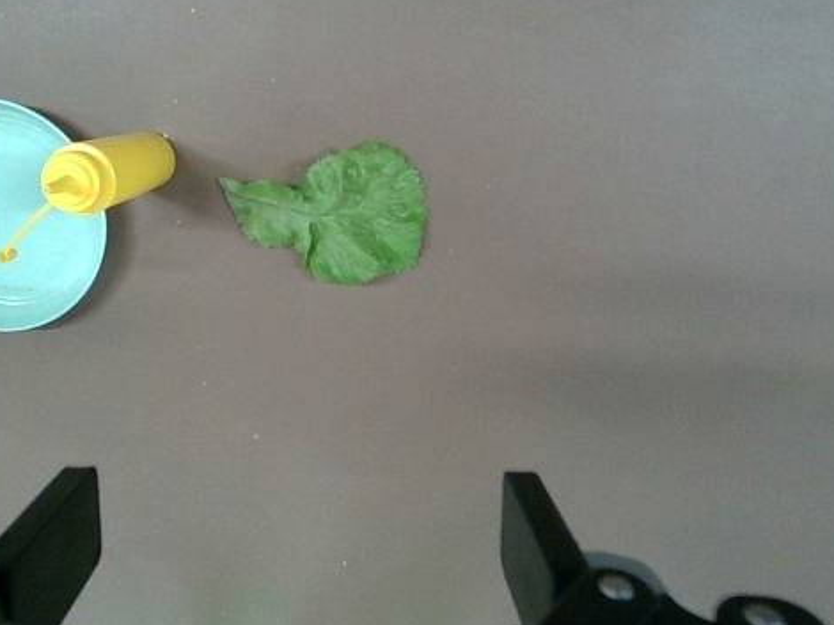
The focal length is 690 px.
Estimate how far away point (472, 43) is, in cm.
53.5
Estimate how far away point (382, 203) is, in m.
0.560
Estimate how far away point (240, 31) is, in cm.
54.4
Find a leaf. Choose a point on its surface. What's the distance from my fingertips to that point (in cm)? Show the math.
Where the fingertips would meet: at (307, 487), depth: about 16.4 cm
Leaf: at (354, 217), depth: about 56.2 cm
Ahead = object depth - fingertip depth = 56.2 - 16.4 = 39.8 cm
Right of the fingertips: about 1.2 cm
Down from the fingertips: about -7.6 cm
Distance = sqrt(ahead^2 + right^2 + down^2) = sqrt(39.8^2 + 1.2^2 + (-7.6)^2) = 40.5 cm
